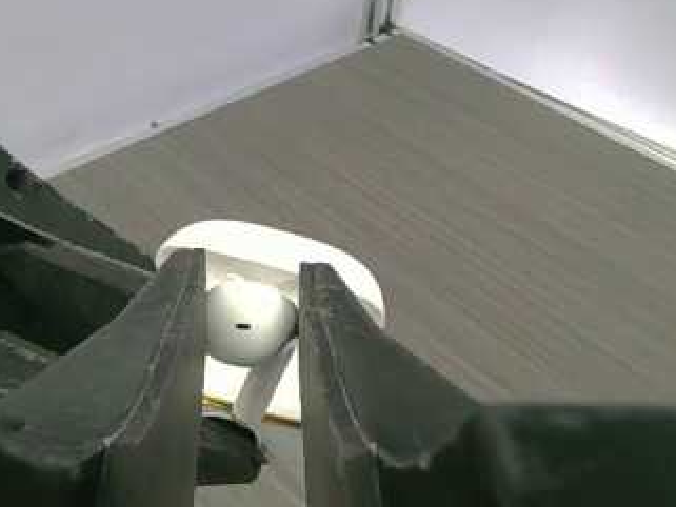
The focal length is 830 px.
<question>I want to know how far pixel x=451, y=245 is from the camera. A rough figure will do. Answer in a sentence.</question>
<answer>The camera sees pixel x=451, y=245 at a depth of 65 centimeters.</answer>
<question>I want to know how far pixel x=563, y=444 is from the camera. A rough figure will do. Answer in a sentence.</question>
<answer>The camera sees pixel x=563, y=444 at a depth of 4 centimeters.</answer>
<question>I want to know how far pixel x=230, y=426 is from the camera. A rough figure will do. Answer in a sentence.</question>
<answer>The camera sees pixel x=230, y=426 at a depth of 18 centimeters.</answer>
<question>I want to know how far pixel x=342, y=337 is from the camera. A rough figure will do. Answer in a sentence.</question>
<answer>The camera sees pixel x=342, y=337 at a depth of 11 centimeters.</answer>
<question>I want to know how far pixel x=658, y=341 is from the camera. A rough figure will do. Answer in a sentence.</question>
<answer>The camera sees pixel x=658, y=341 at a depth of 59 centimeters.</answer>
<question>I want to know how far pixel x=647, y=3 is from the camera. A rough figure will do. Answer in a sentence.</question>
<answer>The camera sees pixel x=647, y=3 at a depth of 74 centimeters.</answer>
